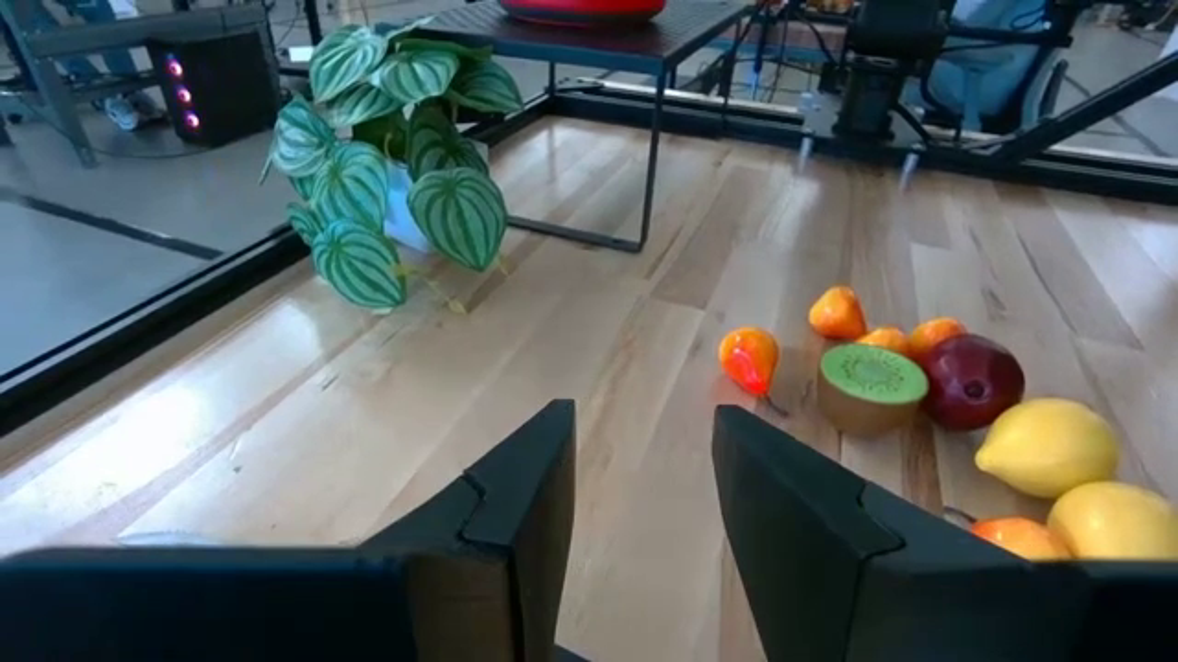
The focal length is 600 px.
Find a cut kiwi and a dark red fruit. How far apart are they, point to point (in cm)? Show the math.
Cut kiwi: pixel (875, 379), depth ~ 28.5 cm
Dark red fruit: pixel (974, 379), depth ~ 28.2 cm
Offset across the image ~ 4.7 cm
Depth offset = 28.5 - 28.2 = 0.3 cm
Distance = sqrt(offset across the image**2 + depth offset**2) = sqrt(4.7**2 + 0.3**2) = 4.7 cm
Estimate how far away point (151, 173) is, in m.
2.766
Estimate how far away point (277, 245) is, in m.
0.404
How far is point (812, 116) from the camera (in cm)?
69.1
